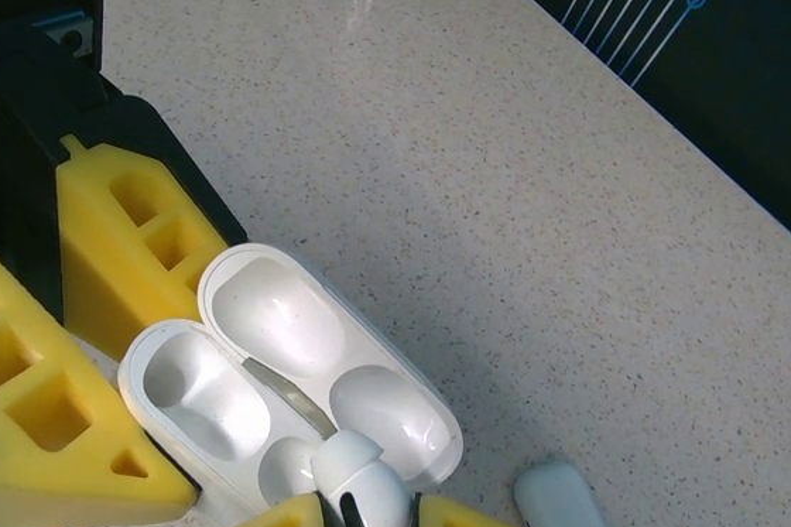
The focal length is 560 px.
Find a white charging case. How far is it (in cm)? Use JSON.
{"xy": [223, 425], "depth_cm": 10.3}
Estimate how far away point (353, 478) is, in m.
0.086
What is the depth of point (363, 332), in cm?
10.1
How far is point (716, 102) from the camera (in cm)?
52.9
